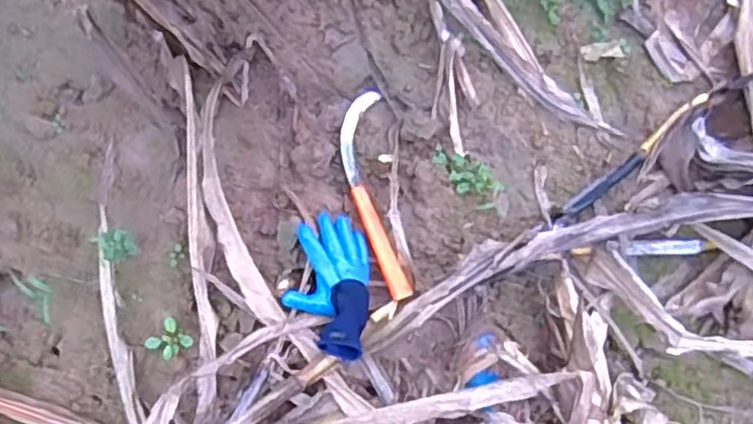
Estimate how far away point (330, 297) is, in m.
1.08
